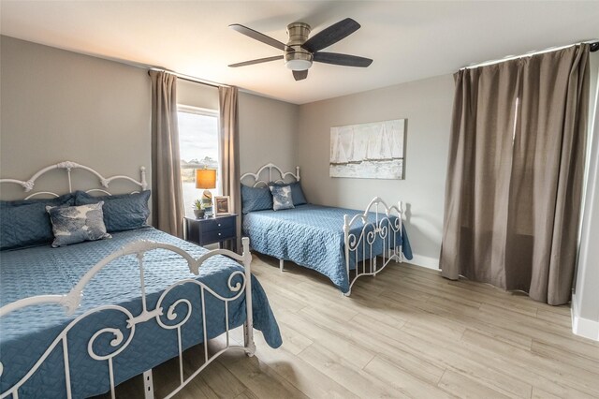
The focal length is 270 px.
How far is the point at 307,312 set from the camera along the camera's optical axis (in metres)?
2.47

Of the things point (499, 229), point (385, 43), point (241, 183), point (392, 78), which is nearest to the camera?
point (385, 43)

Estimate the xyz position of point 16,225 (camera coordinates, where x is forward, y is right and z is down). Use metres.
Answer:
(2.15, -2.23, 0.20)

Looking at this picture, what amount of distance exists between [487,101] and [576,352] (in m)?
2.29

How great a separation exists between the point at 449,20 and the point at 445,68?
1.13 m

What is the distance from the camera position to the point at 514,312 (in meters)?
2.45

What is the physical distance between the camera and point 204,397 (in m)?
1.55

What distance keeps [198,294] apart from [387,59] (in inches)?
108

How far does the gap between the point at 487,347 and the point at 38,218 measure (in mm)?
3627

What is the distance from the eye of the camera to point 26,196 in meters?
2.43

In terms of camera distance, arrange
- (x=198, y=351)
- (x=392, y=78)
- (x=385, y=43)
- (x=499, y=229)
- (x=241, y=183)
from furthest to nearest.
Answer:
(x=241, y=183) > (x=392, y=78) > (x=499, y=229) > (x=385, y=43) > (x=198, y=351)

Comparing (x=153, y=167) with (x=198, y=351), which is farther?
(x=153, y=167)

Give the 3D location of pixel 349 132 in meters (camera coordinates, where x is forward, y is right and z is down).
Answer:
(4.10, 0.75, -1.00)

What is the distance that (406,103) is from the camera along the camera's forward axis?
352 centimetres

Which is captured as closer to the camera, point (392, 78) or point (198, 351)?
point (198, 351)

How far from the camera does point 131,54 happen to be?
2643 millimetres

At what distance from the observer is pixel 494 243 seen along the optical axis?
2877mm

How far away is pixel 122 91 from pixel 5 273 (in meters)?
2.01

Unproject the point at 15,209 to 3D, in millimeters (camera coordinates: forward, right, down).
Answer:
(2182, -2271, 79)

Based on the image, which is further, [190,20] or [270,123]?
[270,123]

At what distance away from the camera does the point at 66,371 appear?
1.13 meters

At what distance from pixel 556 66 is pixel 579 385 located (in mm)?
2548

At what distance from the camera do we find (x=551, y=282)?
8.23 feet
